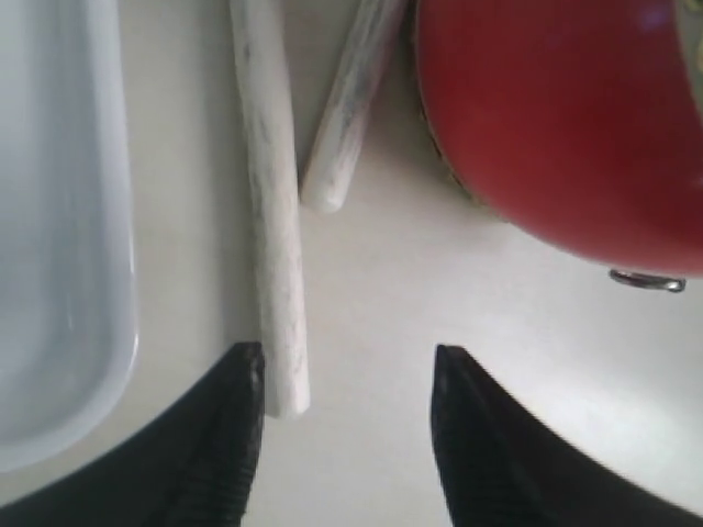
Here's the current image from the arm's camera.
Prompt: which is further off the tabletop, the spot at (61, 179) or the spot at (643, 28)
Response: spot at (643, 28)

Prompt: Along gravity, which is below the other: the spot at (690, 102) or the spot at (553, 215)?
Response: spot at (553, 215)

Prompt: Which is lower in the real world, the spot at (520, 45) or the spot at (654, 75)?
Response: spot at (520, 45)

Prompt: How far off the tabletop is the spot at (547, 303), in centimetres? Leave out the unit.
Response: 0.0

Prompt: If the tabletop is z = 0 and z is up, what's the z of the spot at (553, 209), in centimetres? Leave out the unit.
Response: 5.3

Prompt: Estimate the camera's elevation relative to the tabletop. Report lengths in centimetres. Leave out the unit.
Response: 15.6

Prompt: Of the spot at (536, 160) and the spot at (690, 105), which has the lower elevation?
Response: spot at (536, 160)

